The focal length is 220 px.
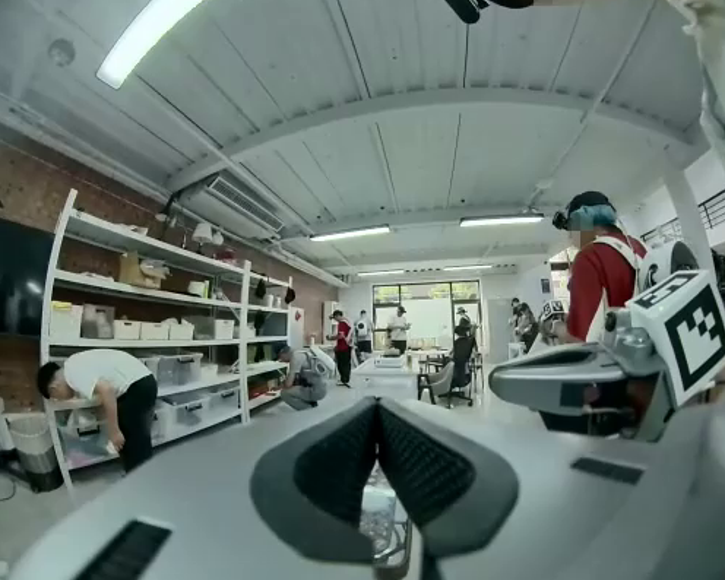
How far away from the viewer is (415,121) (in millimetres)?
1608

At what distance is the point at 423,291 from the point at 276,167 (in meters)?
3.86

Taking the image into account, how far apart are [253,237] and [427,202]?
270.0 cm

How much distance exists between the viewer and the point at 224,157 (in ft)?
5.40

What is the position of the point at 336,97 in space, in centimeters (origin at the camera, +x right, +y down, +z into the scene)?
(-20.9, -149.5, 137.8)

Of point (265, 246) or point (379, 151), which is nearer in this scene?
point (379, 151)

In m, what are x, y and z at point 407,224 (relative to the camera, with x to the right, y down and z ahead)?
(0.649, -0.967, 3.104)

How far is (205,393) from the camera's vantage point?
187.7cm

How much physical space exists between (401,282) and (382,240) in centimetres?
126.0

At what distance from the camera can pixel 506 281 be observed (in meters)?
4.58

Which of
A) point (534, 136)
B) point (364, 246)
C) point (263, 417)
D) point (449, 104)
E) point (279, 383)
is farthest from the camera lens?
point (364, 246)

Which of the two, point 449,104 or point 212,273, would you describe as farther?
point 212,273

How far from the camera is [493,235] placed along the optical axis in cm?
372.4

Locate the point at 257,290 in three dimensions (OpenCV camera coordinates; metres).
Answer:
(-1.410, 0.000, 2.822)

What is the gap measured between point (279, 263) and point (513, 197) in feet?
13.83

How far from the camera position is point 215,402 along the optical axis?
1.94 m

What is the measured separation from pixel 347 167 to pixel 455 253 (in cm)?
317.9

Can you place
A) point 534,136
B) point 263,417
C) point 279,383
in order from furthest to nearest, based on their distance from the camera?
point 279,383
point 263,417
point 534,136

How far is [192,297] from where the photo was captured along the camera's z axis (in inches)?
72.53

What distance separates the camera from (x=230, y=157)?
1.71 metres

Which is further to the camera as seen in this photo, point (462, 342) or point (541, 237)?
point (541, 237)

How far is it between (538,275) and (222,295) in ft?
20.60

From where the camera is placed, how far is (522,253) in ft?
13.13
